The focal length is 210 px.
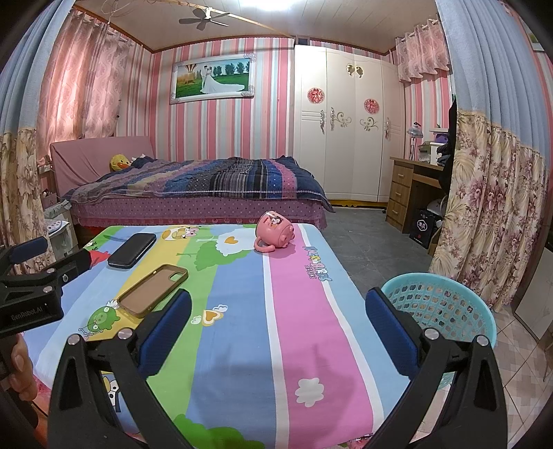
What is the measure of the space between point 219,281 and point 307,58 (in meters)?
2.783

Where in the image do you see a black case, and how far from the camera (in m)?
(132, 249), 0.433 m

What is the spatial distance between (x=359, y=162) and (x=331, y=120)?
2.120 ft

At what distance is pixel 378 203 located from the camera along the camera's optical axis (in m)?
2.701

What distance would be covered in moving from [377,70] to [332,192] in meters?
1.880

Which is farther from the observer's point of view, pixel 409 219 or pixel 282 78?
pixel 282 78

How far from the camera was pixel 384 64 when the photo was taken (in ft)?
6.599

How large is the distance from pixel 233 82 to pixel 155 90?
133.1 cm

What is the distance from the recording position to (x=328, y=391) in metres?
0.182

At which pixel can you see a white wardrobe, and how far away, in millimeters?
(346,124), 2342 millimeters

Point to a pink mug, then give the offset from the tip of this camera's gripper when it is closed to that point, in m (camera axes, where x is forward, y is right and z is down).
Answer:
[275,233], offset (0.353, -0.005, -0.021)

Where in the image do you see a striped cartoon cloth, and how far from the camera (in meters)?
[242,345], 0.247 meters

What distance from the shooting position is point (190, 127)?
2.806 metres

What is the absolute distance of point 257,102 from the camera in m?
2.729

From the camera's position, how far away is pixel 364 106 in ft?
7.398

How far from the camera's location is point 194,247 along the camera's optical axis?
49.1 centimetres

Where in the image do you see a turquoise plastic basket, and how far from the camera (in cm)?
(439,311), 34.1 cm

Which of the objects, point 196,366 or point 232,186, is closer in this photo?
point 196,366

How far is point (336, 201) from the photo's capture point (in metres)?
2.687

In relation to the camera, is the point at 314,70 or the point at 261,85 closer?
the point at 314,70

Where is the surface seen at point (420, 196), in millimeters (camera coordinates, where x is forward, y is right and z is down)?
(1735, 1405, -303)

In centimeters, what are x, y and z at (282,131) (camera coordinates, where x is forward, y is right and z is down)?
(291.7, 7.9, -139.8)

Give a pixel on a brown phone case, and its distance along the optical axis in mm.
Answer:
[152, 290], 328 mm
